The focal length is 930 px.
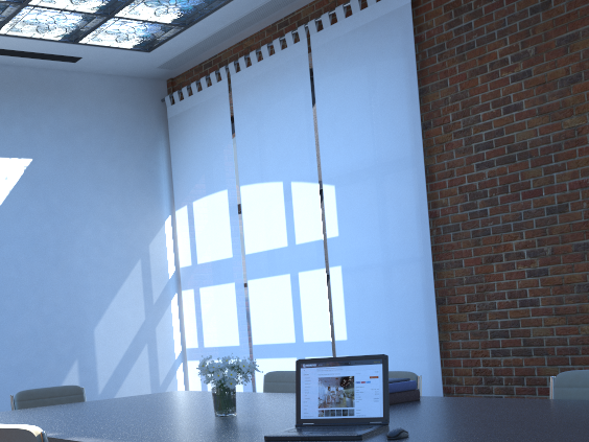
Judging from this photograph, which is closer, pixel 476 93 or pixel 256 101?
pixel 476 93

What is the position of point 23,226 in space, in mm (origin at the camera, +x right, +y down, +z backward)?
(-2669, 50, -9060)

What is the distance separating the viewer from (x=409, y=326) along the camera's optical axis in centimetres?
709

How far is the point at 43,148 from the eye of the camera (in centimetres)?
931

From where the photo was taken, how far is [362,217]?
24.7ft

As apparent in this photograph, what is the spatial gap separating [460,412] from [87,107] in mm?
6776

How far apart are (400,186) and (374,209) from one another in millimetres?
340

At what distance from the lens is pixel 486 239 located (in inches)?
260

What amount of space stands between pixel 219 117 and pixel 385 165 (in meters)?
2.49

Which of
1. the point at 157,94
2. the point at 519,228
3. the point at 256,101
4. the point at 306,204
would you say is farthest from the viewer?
the point at 157,94

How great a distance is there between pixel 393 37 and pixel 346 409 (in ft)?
14.3

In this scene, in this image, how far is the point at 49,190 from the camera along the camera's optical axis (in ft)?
30.4

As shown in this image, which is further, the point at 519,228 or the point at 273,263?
the point at 273,263

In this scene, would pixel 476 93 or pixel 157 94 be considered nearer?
pixel 476 93

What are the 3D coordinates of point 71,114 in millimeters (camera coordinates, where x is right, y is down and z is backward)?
(-2282, -1083, -9546)

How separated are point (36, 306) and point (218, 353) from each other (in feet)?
6.15

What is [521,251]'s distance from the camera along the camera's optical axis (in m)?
6.35

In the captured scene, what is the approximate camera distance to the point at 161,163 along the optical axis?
1009cm

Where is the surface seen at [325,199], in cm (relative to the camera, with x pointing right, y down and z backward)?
(26, -18, -793)

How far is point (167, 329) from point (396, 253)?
3513 mm

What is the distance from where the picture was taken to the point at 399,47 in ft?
23.7

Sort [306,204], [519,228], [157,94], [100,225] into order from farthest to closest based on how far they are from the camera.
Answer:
[157,94] > [100,225] > [306,204] > [519,228]

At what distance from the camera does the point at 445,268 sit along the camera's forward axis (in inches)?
272
